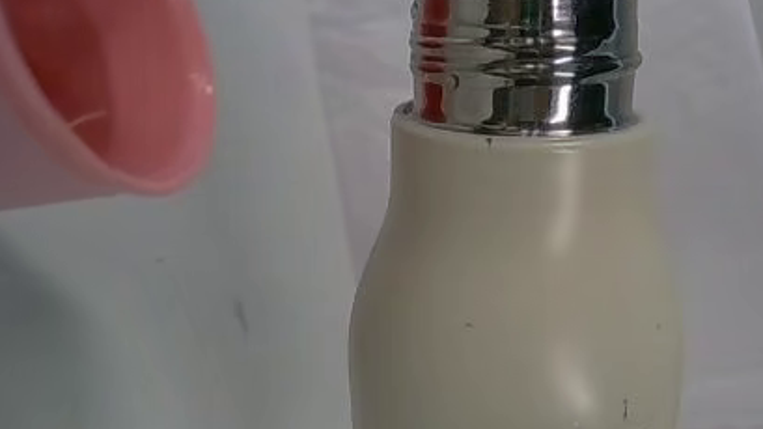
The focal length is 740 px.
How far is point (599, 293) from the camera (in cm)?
12.2
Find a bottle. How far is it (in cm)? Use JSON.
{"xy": [517, 318], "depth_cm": 12.0}
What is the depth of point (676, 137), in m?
0.526
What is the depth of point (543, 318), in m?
0.120
